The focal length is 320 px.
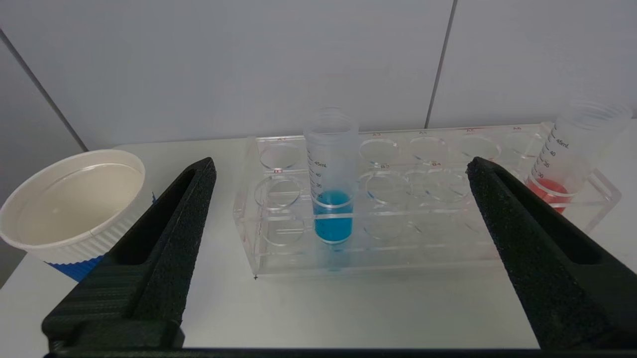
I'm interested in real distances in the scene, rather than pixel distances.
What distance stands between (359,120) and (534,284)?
1.001ft

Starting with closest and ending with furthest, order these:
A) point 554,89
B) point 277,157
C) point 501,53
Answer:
point 277,157 < point 501,53 < point 554,89

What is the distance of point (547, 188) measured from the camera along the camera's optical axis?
208 millimetres

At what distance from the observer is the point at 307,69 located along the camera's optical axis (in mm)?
325

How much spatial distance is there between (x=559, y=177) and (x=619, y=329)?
6.73 inches

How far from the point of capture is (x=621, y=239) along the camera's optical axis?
26.8cm

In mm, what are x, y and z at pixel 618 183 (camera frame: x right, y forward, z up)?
(300, 314, -7)

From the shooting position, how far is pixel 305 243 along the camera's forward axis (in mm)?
264

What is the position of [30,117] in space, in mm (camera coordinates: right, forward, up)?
(-321, 358, 66)

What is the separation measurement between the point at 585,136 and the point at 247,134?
310mm

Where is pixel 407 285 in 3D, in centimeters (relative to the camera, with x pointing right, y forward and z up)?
(7.1, 24.6, -8.4)

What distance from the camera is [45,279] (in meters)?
0.265

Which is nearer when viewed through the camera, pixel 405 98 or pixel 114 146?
pixel 405 98

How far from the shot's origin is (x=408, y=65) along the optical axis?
1.069 ft

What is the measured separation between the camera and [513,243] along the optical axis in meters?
0.091

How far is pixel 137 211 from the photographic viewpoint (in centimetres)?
20.4

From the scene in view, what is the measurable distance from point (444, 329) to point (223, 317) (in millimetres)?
157

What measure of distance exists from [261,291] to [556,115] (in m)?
0.390

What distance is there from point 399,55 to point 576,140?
7.15 inches

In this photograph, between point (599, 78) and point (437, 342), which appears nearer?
point (437, 342)

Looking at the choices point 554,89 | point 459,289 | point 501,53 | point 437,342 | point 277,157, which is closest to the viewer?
point 437,342

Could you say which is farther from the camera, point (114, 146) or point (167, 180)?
point (114, 146)

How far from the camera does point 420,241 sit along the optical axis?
0.856 feet
